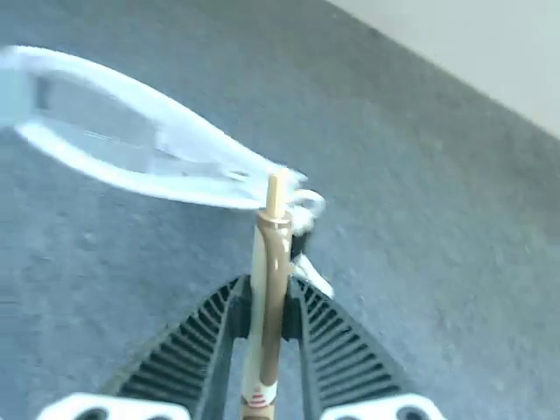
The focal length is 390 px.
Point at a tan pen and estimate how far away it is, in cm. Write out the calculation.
Position in the image: (272, 231)
Endpoints: (252, 294), (285, 297)
Size in pixels = sqrt((285 - 252)^2 + (297 - 294)^2) = 33 px
Physical size ≈ 1.0 cm
Depth = focal length * physical size / size in pixels = 390 * 1.0 / 33 = 11.8 cm
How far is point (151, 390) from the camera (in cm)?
8.2
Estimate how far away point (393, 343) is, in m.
0.31
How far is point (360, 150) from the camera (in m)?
0.39
